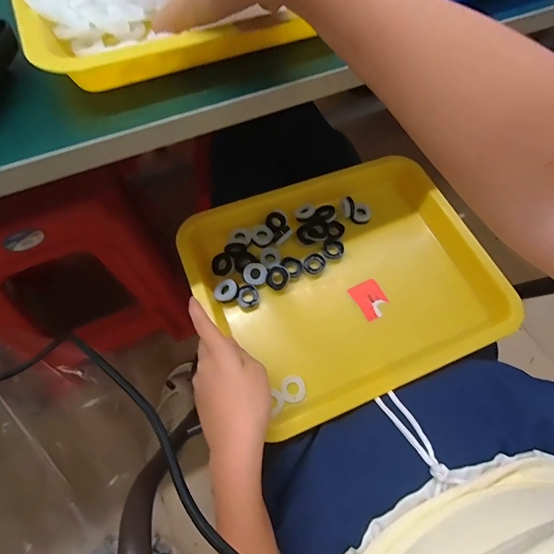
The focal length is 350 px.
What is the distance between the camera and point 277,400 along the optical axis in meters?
0.352

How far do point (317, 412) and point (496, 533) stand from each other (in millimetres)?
152

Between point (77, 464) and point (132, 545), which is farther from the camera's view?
point (77, 464)

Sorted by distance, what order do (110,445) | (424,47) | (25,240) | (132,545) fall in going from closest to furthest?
1. (424,47)
2. (132,545)
3. (25,240)
4. (110,445)

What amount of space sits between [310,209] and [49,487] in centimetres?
69.2

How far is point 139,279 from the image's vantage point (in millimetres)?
685

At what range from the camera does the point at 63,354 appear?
0.638 meters

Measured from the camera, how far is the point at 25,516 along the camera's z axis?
61.5cm

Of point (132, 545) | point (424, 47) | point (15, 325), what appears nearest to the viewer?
point (424, 47)

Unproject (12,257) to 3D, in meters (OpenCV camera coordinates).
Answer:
(-0.397, -0.029, 0.524)

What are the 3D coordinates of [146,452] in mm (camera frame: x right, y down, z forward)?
(-279, 374, 744)

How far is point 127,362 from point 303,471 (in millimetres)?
611

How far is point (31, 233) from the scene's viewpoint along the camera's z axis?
1.686ft

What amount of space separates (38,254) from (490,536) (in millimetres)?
632

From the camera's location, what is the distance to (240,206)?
434mm

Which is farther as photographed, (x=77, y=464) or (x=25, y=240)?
(x=77, y=464)

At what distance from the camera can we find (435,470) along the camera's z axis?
10.33 inches

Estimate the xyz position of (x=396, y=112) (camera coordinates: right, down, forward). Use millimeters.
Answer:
(70, -97, 205)

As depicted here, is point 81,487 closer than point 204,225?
No

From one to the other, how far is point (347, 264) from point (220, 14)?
0.914ft

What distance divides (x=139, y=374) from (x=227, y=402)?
1.966 ft

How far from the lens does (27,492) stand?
0.625 m

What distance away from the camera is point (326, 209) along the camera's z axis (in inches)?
17.17
